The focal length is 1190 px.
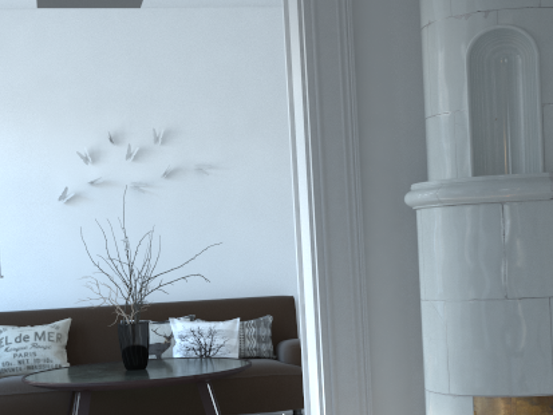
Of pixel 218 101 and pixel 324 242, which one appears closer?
pixel 324 242

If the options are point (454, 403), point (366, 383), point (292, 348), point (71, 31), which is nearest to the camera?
point (454, 403)

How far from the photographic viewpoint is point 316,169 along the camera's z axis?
4268 mm

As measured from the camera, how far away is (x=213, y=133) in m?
8.28

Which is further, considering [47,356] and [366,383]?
[47,356]

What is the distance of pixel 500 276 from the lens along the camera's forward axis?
3781 millimetres

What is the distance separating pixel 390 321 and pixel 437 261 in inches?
18.5

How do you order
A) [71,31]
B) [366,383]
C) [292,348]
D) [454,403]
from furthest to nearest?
1. [71,31]
2. [292,348]
3. [366,383]
4. [454,403]

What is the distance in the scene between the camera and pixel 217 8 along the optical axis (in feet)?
27.3

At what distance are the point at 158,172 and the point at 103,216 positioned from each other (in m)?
0.48

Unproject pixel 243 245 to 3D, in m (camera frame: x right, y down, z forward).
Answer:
(-0.23, 0.27, 8.27)

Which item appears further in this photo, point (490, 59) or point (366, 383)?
point (366, 383)

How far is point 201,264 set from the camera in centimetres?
822

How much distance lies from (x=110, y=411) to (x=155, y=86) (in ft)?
7.62

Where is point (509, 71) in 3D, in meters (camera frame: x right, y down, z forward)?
(0.77, -0.45, 3.96)

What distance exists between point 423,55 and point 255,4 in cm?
430

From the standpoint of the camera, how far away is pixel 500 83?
156 inches

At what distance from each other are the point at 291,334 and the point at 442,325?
4133 mm

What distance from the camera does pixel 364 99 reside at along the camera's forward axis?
171 inches

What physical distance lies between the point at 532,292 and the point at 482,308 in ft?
0.55

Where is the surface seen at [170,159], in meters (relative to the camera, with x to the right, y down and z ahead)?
(-0.71, -0.31, 8.24)

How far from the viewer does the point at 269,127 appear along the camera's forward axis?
8.33 m

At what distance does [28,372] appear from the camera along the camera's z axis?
756cm
